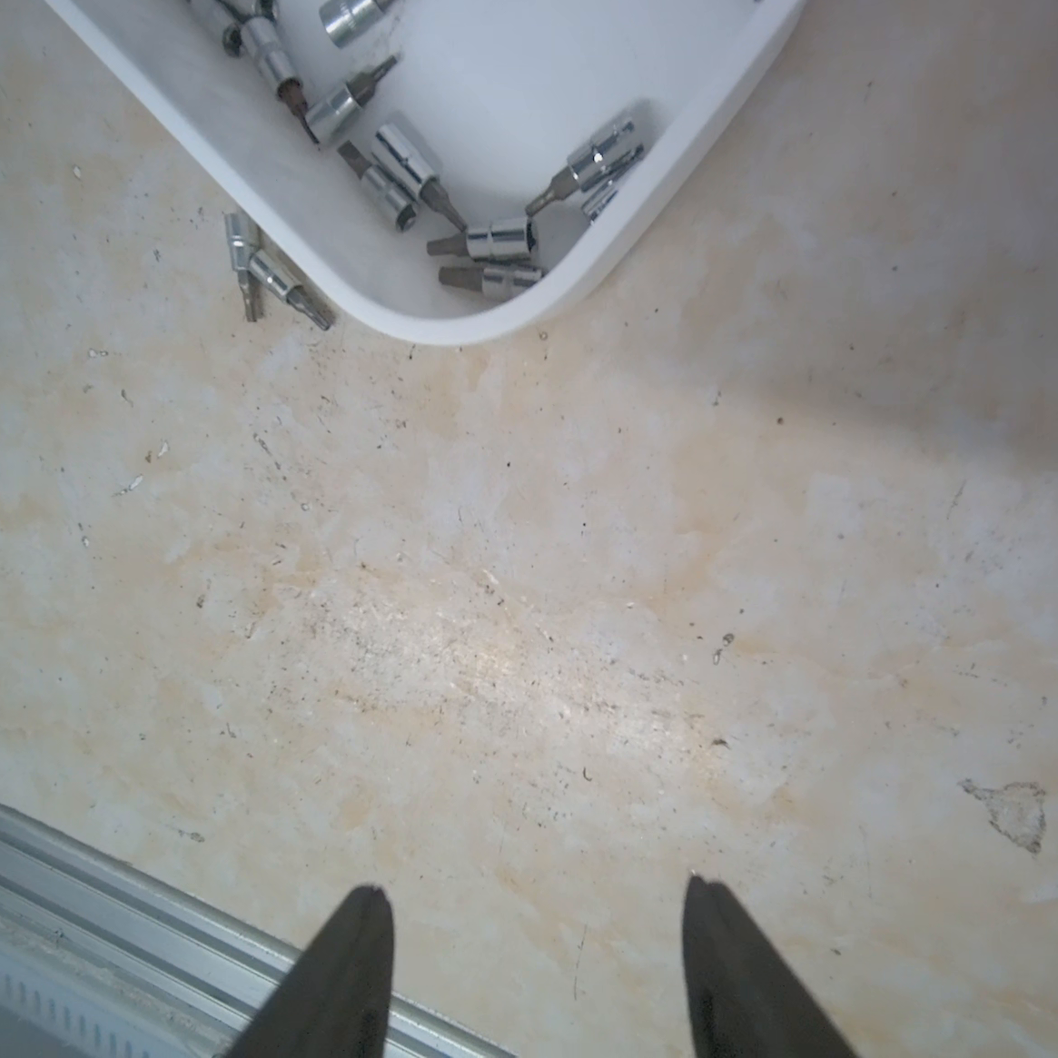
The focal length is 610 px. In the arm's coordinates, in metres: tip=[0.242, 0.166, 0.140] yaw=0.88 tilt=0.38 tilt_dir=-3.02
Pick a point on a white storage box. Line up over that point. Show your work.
White storage box: at (529, 49)
Going straight down, the gripper lands at: (645, 619)
Error right in the picture ≈ -0.042 m
Error up in the picture ≈ 0.170 m
Picture right, in the arm's axes = (cos(yaw), sin(yaw)) = (cos(0.88), sin(0.88)) = (0.637, 0.771)
Picture up, in the arm's axes = (-sin(yaw), cos(yaw)) = (-0.771, 0.637)
Move = error right × picture right + error up × picture up = -0.042 × (0.637, 0.771) + 0.170 × (-0.771, 0.637) = (-0.158, 0.076) m
Goal = tip + move = (0.242, 0.166) + (-0.158, 0.076) = (0.084, 0.242) m
Length of the move = √((-0.158)² + 0.076²) = 0.175 m
Lined up to begin with (within 0.02 m)? 0.175 ≥ 0.02, so no
